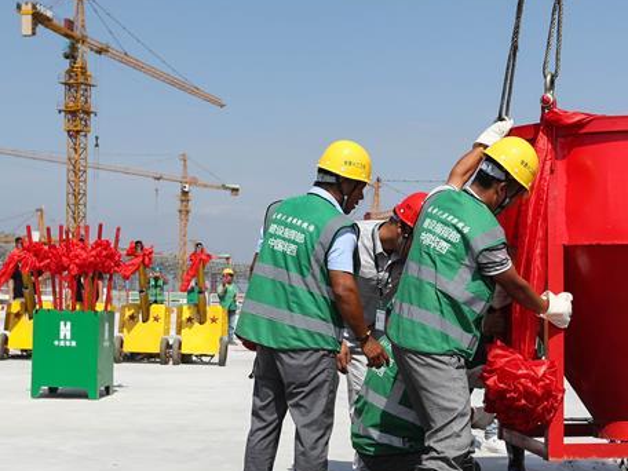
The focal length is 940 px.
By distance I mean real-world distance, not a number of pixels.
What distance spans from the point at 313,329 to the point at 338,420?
482cm

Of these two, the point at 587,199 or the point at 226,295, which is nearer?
the point at 587,199

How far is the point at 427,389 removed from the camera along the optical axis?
399 cm

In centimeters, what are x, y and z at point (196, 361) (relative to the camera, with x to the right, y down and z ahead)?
(-199, 215, 1623)

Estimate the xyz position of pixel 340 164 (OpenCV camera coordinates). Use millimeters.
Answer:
(136, -346, 4698)

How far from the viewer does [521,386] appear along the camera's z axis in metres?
4.28

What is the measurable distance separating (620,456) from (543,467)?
254 cm

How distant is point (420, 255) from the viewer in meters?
4.04

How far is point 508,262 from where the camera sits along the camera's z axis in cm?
392

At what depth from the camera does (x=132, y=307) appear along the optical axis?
1570 cm

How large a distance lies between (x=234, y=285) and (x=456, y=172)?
1481 centimetres

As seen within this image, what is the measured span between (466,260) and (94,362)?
7.20 meters

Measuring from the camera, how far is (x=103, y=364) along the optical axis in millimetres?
10708

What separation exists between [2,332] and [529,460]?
10.1 meters

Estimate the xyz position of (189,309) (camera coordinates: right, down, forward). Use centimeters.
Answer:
(-203, 122, 1578)

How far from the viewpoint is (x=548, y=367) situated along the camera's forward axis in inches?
172

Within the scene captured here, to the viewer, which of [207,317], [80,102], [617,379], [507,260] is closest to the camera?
[507,260]

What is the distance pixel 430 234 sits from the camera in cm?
402

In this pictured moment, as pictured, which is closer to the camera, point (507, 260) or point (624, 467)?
point (507, 260)

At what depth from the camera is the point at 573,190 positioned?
14.5ft

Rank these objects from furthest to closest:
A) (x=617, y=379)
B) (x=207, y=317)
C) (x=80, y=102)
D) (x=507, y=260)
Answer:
(x=80, y=102), (x=207, y=317), (x=617, y=379), (x=507, y=260)

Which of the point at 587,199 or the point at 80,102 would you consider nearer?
the point at 587,199

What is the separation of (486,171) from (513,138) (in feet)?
0.63
